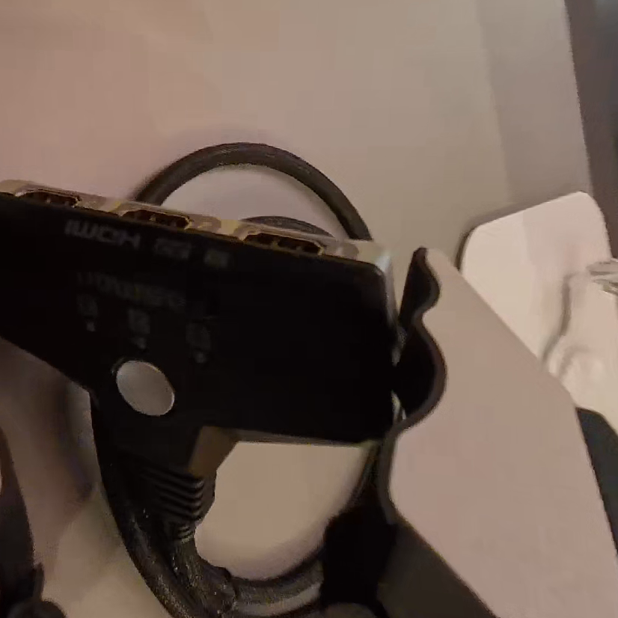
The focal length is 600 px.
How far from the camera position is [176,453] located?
13.5 cm

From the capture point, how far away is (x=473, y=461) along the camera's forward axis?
0.08m

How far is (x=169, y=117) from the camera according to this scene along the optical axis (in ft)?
0.61

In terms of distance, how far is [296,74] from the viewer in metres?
0.23

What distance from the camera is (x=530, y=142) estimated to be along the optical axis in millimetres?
368

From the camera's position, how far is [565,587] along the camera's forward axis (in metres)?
0.07

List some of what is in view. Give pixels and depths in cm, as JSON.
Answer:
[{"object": "black HDMI switch", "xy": [180, 326], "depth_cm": 12.0}]
